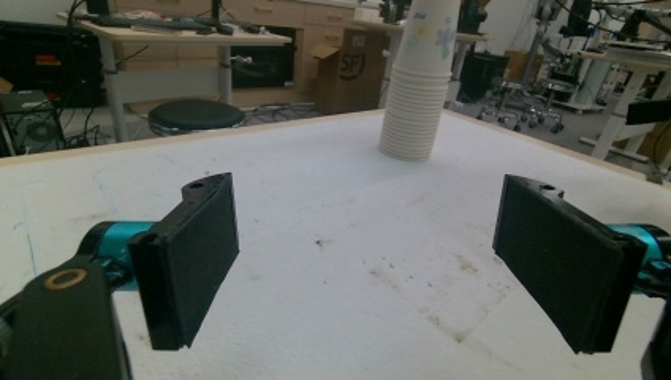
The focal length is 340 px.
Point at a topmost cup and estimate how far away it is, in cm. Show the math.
Position in the image: (424, 54)
Opposite edges: (403, 29), (455, 39)
Apparent size = sqrt((455 - 403)^2 + (39 - 29)^2) = 53 px
Real size ≈ 6.0 cm
Depth = focal length * real size / apparent size = 340 * 6.0 / 53 = 38.5 cm
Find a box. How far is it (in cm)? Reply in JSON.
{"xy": [350, 70], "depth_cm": 270.3}
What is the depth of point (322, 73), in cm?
288.5
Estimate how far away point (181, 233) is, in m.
0.07
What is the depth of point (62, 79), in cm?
226.9
